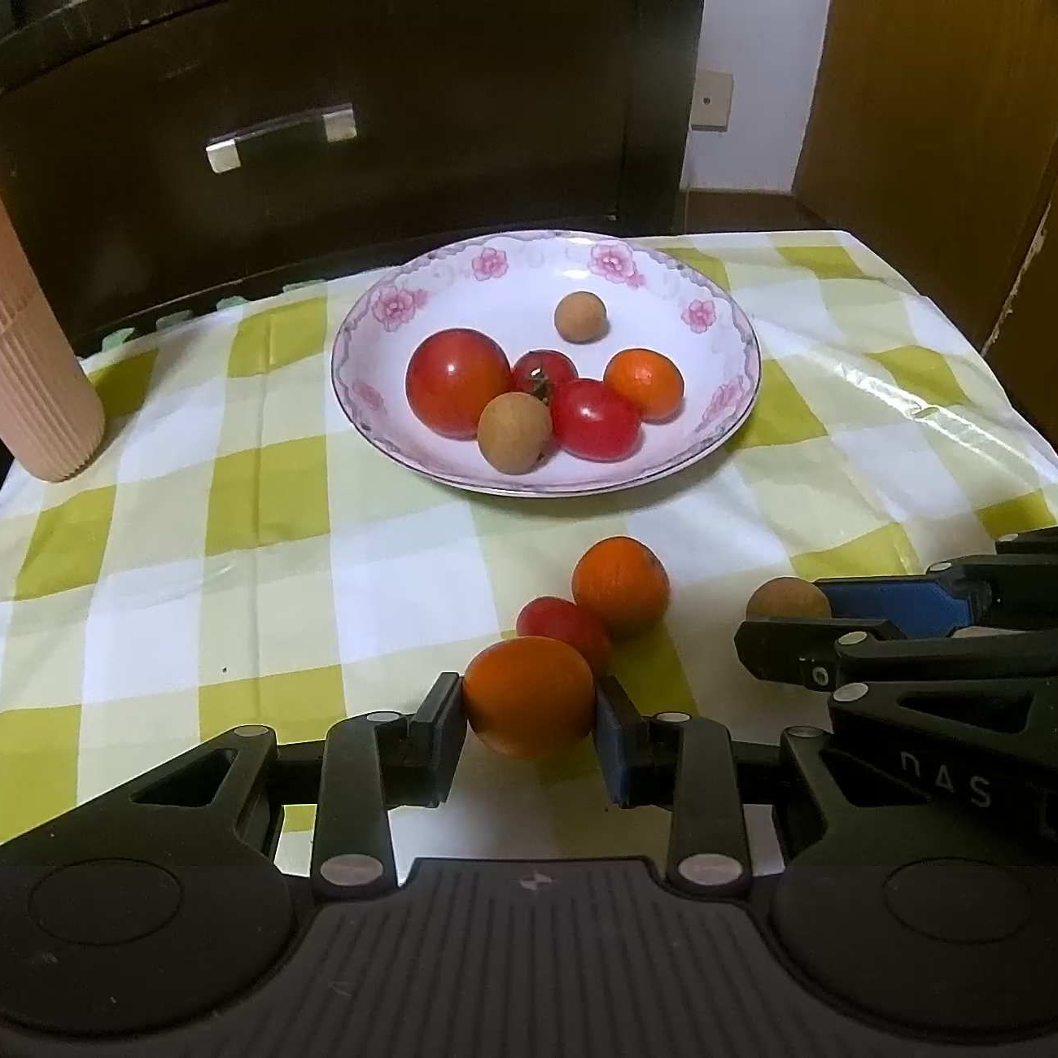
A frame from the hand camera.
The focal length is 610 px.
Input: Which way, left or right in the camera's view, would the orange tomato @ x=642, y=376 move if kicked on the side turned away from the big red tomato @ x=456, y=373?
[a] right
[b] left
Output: [b] left
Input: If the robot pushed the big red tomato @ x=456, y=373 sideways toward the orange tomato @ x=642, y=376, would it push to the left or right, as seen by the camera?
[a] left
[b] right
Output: [b] right
